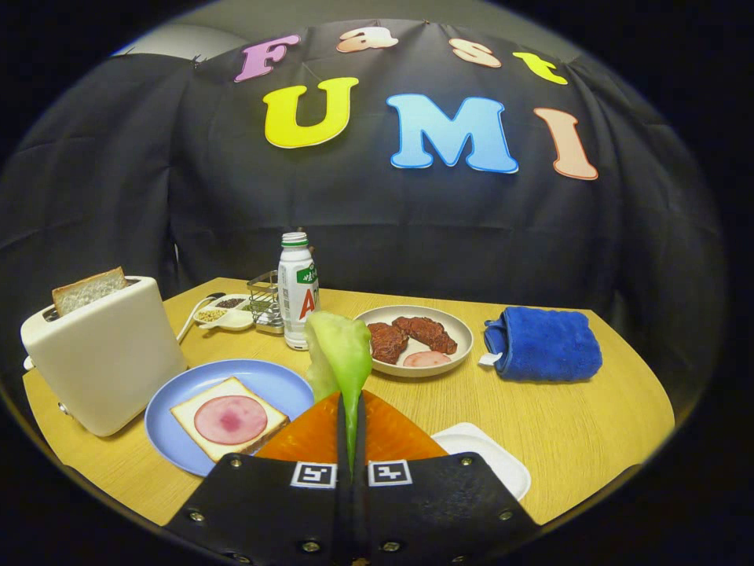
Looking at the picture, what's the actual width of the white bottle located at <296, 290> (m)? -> 0.062 meters
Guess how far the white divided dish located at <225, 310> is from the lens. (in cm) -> 51.3 centimeters
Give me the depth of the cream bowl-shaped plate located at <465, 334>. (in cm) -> 39.1 centimeters
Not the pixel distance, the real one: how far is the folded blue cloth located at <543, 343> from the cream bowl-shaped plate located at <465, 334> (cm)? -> 14.1 centimeters
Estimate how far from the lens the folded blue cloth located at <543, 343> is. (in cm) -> 27.6 centimeters
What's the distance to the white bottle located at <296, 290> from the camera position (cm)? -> 37.4 centimeters
